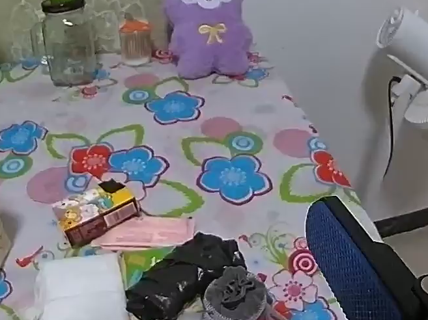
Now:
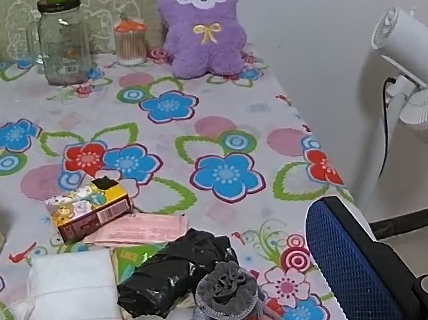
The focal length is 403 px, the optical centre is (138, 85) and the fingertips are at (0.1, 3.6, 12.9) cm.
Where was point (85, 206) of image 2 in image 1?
[91, 210]
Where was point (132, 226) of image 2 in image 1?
[139, 229]
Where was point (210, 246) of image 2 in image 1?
[218, 251]
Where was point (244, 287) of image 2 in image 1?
[253, 293]
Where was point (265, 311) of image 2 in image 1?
[273, 314]
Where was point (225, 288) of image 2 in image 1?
[233, 293]
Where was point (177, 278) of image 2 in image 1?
[185, 283]
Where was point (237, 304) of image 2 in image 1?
[245, 309]
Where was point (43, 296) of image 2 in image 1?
[52, 302]
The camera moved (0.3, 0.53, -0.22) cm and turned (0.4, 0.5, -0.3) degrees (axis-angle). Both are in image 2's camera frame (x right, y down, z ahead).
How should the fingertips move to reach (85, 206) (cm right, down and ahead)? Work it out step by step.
Match in image 1: (91, 210)
Lens distortion: small
With the camera's turn undone = (91, 210) rotated by (-0.4, -0.5, 0.3) degrees = (87, 213)
Parallax in y = 213 - 206 = 7 px, too small to triangulate
Depth ~ 34.8 cm
Right of the camera ~ -4.8 cm
Down from the camera ~ 10.9 cm
Offset = (right, down, depth) - fingertips = (-4.8, 10.9, 34.8) - (0.1, 3.6, 12.9) = (-4.9, 7.3, 21.9) cm
Between the fingers? no
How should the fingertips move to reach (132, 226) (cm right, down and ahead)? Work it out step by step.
Match in image 1: (139, 229)
Lens distortion: small
With the camera's turn undone = (139, 229) rotated by (-0.4, -0.5, 0.3) degrees = (135, 232)
Parallax in y = 232 - 226 = 6 px, too small to triangulate
Depth ~ 35.1 cm
Right of the camera ~ -0.6 cm
Down from the camera ~ 12.9 cm
Offset = (right, down, depth) - fingertips = (-0.6, 12.9, 35.1) - (0.1, 3.6, 12.9) = (-0.7, 9.3, 22.2) cm
Between the fingers? no
